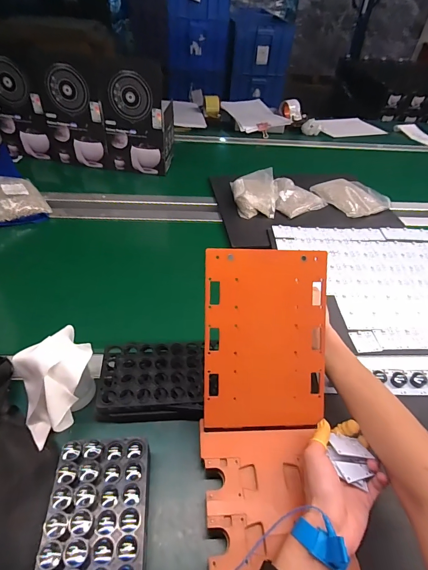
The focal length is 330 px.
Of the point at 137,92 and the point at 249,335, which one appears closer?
the point at 249,335

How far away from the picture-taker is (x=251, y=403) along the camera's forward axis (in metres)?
0.429

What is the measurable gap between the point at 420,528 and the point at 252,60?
2463 mm

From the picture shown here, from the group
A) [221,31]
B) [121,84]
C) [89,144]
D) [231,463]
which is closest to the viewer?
[231,463]

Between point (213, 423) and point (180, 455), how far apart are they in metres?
0.074

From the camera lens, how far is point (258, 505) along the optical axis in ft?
1.242

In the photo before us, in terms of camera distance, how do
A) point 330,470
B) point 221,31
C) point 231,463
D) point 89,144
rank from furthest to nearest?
point 221,31, point 89,144, point 231,463, point 330,470

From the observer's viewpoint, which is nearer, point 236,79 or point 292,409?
point 292,409

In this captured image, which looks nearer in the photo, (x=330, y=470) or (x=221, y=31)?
(x=330, y=470)

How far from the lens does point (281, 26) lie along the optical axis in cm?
209.5

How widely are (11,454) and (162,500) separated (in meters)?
0.200

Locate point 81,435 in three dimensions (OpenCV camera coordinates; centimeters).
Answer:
(-18.6, 21.0, 45.5)

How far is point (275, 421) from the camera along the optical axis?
0.434 m

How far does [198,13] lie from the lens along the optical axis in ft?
6.326

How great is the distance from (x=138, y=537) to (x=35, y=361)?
228mm

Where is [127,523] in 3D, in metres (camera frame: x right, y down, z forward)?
(-0.091, 0.251, 0.343)

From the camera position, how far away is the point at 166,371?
0.484m

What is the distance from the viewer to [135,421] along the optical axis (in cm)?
46.9

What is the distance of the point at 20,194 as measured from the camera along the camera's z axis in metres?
0.789

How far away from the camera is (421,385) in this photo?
1.718ft

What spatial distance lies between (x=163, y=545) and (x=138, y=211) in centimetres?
71.4

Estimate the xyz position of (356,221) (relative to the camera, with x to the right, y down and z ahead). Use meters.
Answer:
(0.373, -0.167, 0.852)

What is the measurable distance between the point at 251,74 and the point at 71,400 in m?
2.371
